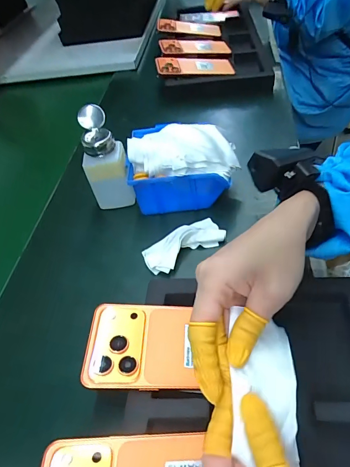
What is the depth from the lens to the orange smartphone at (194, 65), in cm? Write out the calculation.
Edge pixels: (155, 66), (233, 67)
Physical size across the line of sight: about 16.8 cm
Size in pixels = sqrt((233 - 155)^2 + (67 - 66)^2) = 78 px
Focal length: about 330 px
Depth = focal length * physical size / size in pixels = 330 * 16.8 / 78 = 71.1 cm
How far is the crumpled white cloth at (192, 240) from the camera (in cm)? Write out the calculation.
Edge pixels: (146, 266), (218, 226)
Physical size across the line of sight: about 10.4 cm
Size in pixels = sqrt((218 - 146)^2 + (266 - 226)^2) = 82 px
Depth = focal length * physical size / size in pixels = 330 * 10.4 / 82 = 41.9 cm
